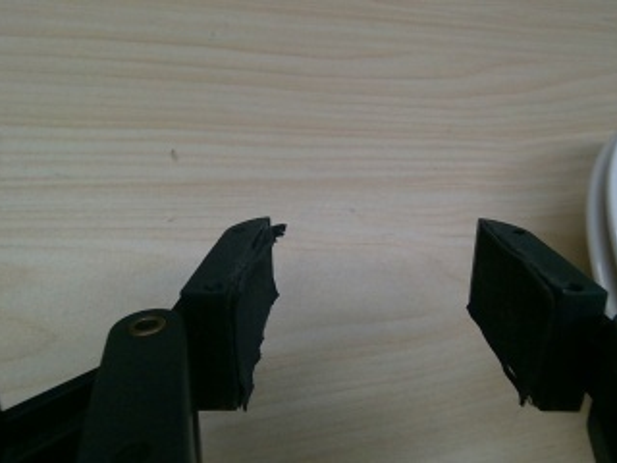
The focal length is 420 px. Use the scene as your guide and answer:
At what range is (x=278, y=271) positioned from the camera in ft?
0.477

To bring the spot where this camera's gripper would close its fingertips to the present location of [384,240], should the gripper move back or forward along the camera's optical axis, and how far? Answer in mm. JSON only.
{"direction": "forward", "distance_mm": 46}

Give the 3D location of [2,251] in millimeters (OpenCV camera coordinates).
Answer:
(-94, 6, 136)

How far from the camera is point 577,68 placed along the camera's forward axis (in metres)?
0.248

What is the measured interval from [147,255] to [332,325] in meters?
0.065

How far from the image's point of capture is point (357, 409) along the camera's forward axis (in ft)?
0.409

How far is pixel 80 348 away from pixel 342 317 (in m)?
0.078

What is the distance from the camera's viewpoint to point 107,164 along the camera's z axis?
0.519ft

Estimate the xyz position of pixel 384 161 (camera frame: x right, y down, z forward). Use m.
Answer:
(0.033, -0.030, 0.180)

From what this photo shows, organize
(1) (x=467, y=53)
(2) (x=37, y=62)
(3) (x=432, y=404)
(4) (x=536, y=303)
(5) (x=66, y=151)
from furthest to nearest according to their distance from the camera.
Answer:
(1) (x=467, y=53) > (2) (x=37, y=62) > (5) (x=66, y=151) > (3) (x=432, y=404) > (4) (x=536, y=303)

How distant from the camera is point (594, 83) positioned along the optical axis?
24.1 centimetres

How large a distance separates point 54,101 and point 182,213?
0.239ft

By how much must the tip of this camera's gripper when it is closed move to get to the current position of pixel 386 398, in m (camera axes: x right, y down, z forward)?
(0.006, 0.044, 0.015)

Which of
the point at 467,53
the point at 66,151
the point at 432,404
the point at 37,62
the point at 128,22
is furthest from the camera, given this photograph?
the point at 467,53

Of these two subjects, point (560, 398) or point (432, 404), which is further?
point (432, 404)

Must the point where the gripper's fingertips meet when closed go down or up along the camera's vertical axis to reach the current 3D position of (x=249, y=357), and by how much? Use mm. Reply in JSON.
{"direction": "down", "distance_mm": 17}

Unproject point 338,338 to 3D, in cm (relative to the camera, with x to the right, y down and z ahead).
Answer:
(1.0, 3.5, 13.6)

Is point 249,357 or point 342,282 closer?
point 249,357

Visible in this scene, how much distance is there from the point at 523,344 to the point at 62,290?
0.419 feet

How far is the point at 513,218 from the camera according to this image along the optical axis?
17.3 cm

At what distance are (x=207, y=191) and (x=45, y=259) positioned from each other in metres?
0.055

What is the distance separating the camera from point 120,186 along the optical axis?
0.154 metres

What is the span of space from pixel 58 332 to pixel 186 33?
0.147 m

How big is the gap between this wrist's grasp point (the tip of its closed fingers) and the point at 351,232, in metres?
0.046

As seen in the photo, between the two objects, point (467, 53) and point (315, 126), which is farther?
point (467, 53)

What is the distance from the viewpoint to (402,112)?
0.651 feet

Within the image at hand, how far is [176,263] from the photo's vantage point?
0.465 feet
